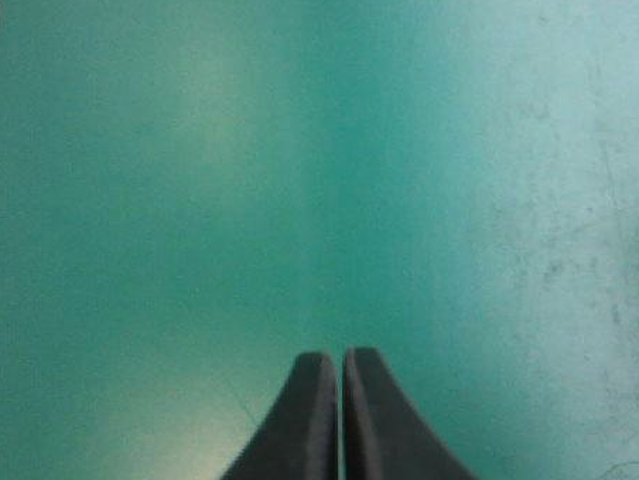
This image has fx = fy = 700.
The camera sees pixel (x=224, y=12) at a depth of 41.0cm.
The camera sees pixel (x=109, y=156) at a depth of 40.6cm.
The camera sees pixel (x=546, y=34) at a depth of 36.0cm.
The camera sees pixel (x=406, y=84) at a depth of 37.2cm.
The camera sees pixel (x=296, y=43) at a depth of 39.4cm.
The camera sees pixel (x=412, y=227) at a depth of 35.4cm.
